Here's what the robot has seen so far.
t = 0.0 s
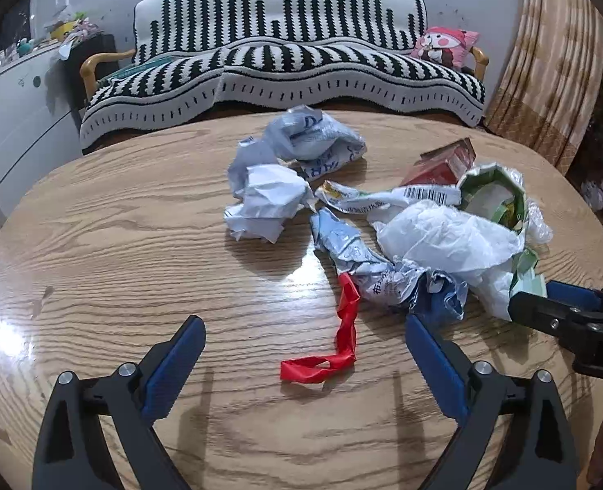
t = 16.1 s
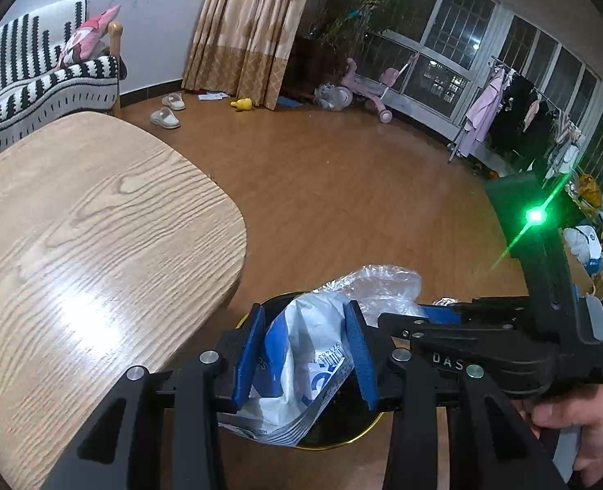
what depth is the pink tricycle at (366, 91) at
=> Roughly 87.2 inches
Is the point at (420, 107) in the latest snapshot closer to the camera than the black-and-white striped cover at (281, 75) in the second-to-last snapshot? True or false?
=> False
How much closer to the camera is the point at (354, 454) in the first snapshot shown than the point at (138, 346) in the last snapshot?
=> 0.9 inches
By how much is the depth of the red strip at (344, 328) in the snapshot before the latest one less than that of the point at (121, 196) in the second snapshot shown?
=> 2.2 inches
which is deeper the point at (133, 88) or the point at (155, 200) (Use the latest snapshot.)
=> The point at (133, 88)
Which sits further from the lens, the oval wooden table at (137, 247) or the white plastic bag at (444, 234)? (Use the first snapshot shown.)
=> The oval wooden table
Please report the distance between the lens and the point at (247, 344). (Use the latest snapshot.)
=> Roughly 3.3 inches
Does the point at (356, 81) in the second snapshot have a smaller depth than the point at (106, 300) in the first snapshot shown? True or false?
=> False
